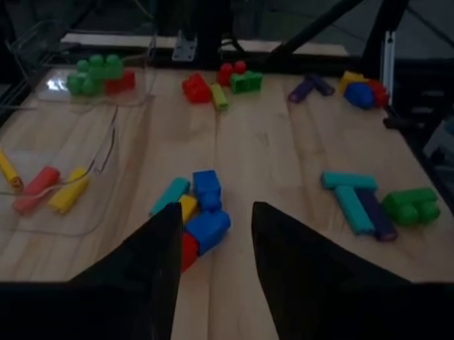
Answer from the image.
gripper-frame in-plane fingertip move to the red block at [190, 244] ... left: 1.2 cm, down: 15.8 cm
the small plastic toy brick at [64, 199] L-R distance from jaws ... left: 18.3 cm
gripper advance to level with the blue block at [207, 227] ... 24.2 cm
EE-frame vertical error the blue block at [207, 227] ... down: 14.8 cm
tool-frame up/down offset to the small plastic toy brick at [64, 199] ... down: 13.8 cm
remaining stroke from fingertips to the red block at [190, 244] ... 22.1 cm
